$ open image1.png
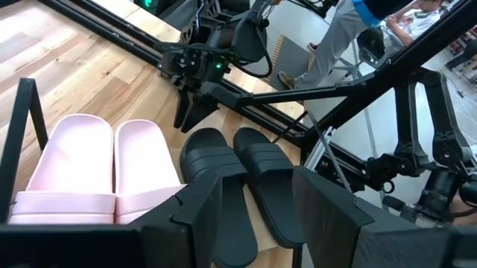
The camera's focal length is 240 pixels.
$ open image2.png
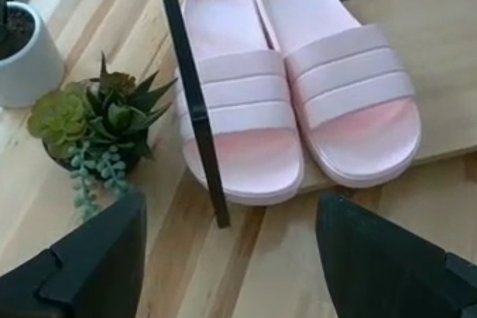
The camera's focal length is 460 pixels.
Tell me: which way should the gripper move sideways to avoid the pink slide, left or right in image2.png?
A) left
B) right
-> A)
